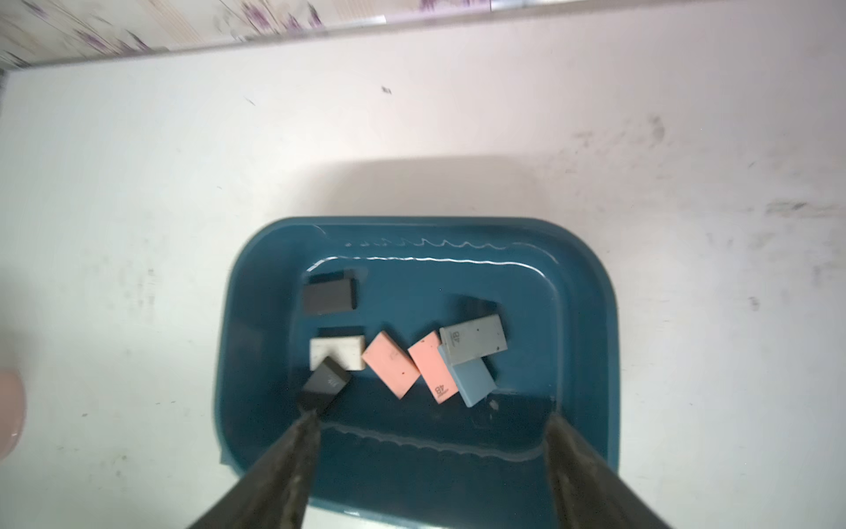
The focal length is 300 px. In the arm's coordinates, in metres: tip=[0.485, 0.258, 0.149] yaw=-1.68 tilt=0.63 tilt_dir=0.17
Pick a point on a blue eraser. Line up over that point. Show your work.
Blue eraser: at (471, 375)
Going straight down, the gripper lands at: (460, 366)
Offset right in the image ≈ 0.007 m
Offset up in the image ≈ -0.008 m
Image right, in the arm's axes = (cos(yaw), sin(yaw)) = (cos(-1.68), sin(-1.68)) = (-0.109, -0.994)
Image up, in the arm's axes = (-sin(yaw), cos(yaw)) = (0.994, -0.109)
Move = offset right × image right + offset up × image up = 0.007 × (-0.109, -0.994) + (-0.008) × (0.994, -0.109) = (-0.009, -0.006) m
Target = tip + move = (0.485, 0.258) + (-0.009, -0.006) = (0.476, 0.252) m
Length of the move = √((-0.009)² + (-0.006)²) = 0.011 m
Lined up before the move (within 0.02 m)? 0.011 < 0.02, so yes
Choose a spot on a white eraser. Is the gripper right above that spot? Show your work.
White eraser: at (345, 348)
Going straight down, the gripper lands at: (460, 366)
Offset right in the image ≈ -0.094 m
Offset up in the image ≈ 0.006 m
Image right, in the arm's axes = (cos(yaw), sin(yaw)) = (cos(-1.68), sin(-1.68)) = (-0.109, -0.994)
Image up, in the arm's axes = (-sin(yaw), cos(yaw)) = (0.994, -0.109)
Move = offset right × image right + offset up × image up = -0.094 × (-0.109, -0.994) + 0.006 × (0.994, -0.109) = (0.016, 0.093) m
Target = tip + move = (0.485, 0.258) + (0.016, 0.093) = (0.501, 0.351) m
Length of the move = √(0.016² + 0.093²) = 0.094 m
Lined up (within 0.02 m)? 0.094 ≥ 0.02, so no
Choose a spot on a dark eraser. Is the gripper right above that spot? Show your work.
Dark eraser: at (327, 298)
Going straight down, the gripper lands at: (460, 366)
Offset right in the image ≈ -0.111 m
Offset up in the image ≈ 0.043 m
Image right, in the arm's axes = (cos(yaw), sin(yaw)) = (cos(-1.68), sin(-1.68)) = (-0.109, -0.994)
Image up, in the arm's axes = (-sin(yaw), cos(yaw)) = (0.994, -0.109)
Move = offset right × image right + offset up × image up = -0.111 × (-0.109, -0.994) + 0.043 × (0.994, -0.109) = (0.055, 0.106) m
Target = tip + move = (0.485, 0.258) + (0.055, 0.106) = (0.540, 0.364) m
Length of the move = √(0.055² + 0.106²) = 0.119 m
Lined up (within 0.02 m)? 0.119 ≥ 0.02, so no
